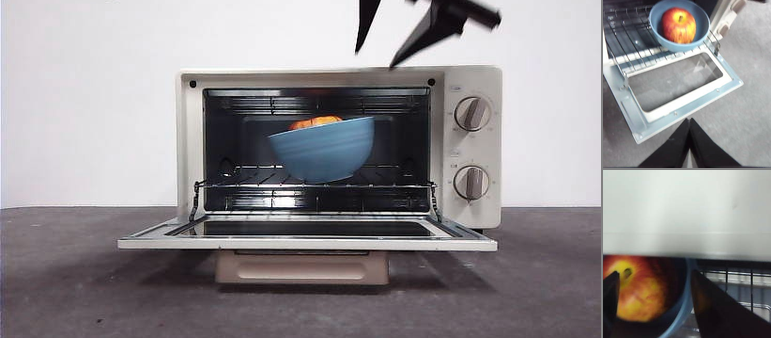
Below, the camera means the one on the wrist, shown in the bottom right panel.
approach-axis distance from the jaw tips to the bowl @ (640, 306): 3.8 centimeters
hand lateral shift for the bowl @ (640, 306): left by 1.1 centimeters
